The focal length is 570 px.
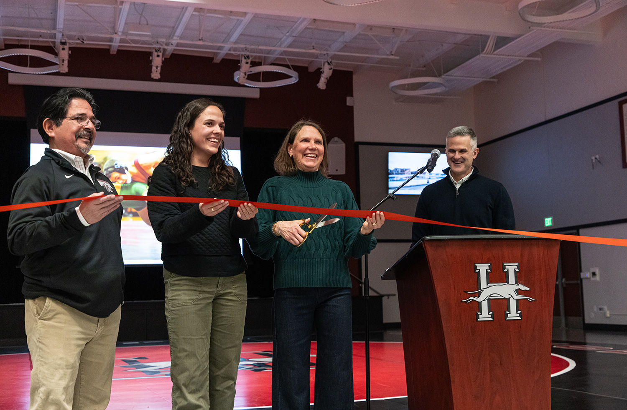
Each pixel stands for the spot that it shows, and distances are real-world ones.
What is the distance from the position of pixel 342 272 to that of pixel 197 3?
5821mm

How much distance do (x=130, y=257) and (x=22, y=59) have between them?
3821 millimetres

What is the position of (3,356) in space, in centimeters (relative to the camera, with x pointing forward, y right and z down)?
(636, -346, 169)

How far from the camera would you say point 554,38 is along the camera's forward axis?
8.60 metres

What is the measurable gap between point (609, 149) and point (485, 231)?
675 centimetres

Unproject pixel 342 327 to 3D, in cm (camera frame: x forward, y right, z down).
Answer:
(218, 11, 47)

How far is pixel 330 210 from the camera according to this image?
7.04 feet

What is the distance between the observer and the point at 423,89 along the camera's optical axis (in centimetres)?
1062

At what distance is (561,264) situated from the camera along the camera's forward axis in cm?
1004

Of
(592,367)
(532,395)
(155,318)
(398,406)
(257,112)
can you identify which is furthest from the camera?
(257,112)

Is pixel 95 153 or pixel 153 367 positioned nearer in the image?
pixel 153 367

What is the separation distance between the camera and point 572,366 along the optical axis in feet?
15.9

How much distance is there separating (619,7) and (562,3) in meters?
0.85

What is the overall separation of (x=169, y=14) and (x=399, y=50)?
4143 mm

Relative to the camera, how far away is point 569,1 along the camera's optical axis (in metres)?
8.17

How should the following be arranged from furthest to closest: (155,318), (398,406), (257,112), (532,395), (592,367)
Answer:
(257,112) > (155,318) > (592,367) > (398,406) > (532,395)

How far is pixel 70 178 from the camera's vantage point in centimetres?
193

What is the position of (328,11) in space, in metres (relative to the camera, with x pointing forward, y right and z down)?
(7.64, 0.20, -2.59)

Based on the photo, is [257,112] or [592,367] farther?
[257,112]

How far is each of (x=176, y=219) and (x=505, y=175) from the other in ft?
33.1

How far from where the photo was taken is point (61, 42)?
8297 millimetres

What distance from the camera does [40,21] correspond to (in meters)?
8.77

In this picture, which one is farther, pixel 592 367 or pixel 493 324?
pixel 592 367
